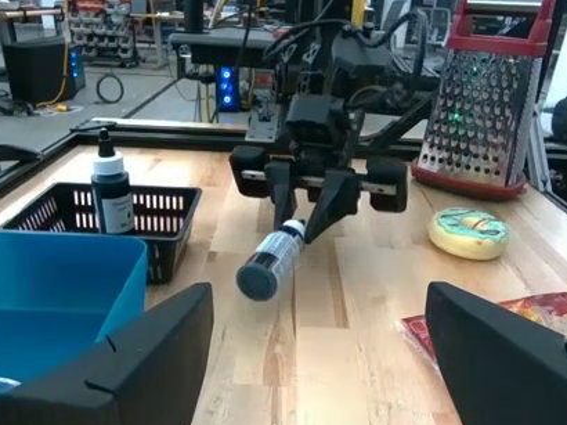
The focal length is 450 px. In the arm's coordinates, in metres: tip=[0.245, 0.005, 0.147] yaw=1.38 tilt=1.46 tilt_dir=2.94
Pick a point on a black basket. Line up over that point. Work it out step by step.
Black basket: pixel (61, 211)
Spot straight below the gripper: below the image
Error right in the image ≈ -0.232 m
Error up in the image ≈ 0.325 m
Image right, in the arm's axes = (cos(yaw), sin(yaw)) = (cos(1.38), sin(1.38)) = (0.190, 0.982)
Image up, in the arm's axes = (-sin(yaw), cos(yaw)) = (-0.982, 0.190)
Move = error right × image right + error up × image up = -0.232 × (0.190, 0.982) + 0.325 × (-0.982, 0.190) = (-0.363, -0.166) m
Target = tip + move = (0.245, 0.005) + (-0.363, -0.166) = (-0.118, -0.161) m
Length of the move = √((-0.363)² + (-0.166)²) = 0.399 m
Lined up before moving (within 0.02 m)? 0.399 ≥ 0.02, so no
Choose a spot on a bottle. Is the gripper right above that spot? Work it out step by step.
Bottle: pixel (267, 269)
Spot straight below the gripper: below the image
Error right in the image ≈ -0.017 m
Error up in the image ≈ 0.208 m
Image right, in the arm's axes = (cos(yaw), sin(yaw)) = (cos(1.38), sin(1.38)) = (0.190, 0.982)
Image up, in the arm's axes = (-sin(yaw), cos(yaw)) = (-0.982, 0.190)
Move = error right × image right + error up × image up = -0.017 × (0.190, 0.982) + 0.208 × (-0.982, 0.190) = (-0.207, 0.023) m
Target = tip + move = (0.245, 0.005) + (-0.207, 0.023) = (0.038, 0.028) m
Length of the move = √((-0.207)² + 0.023²) = 0.208 m
Lined up (within 0.02 m)? 0.208 ≥ 0.02, so no
